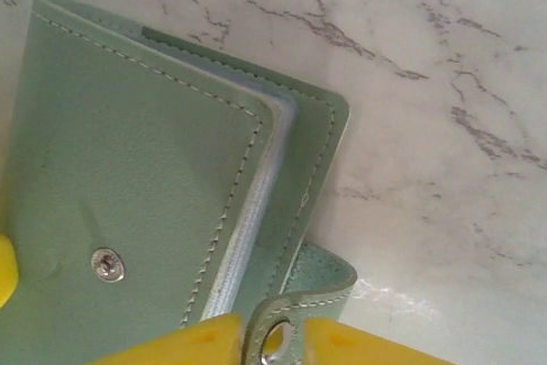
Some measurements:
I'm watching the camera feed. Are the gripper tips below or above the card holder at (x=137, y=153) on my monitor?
below

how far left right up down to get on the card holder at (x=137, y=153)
left 1.1 inches / up 1.4 inches

